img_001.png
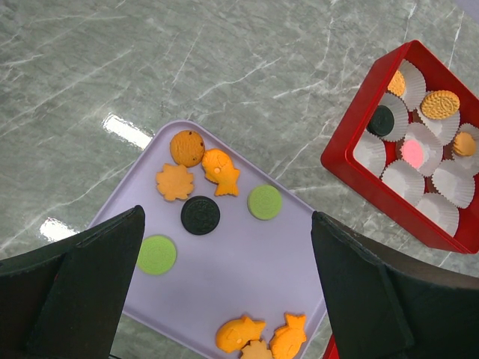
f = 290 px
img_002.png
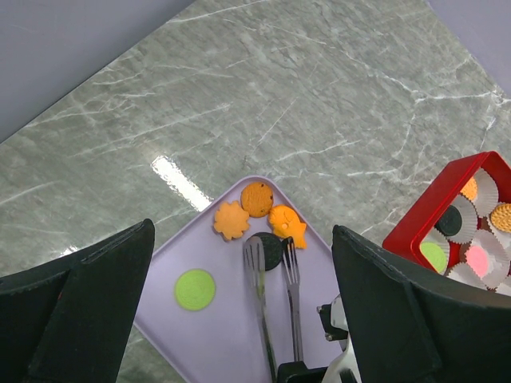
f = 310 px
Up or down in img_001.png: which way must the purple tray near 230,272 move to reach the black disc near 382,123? Up
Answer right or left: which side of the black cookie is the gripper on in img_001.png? Right
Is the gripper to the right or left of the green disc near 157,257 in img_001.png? Right
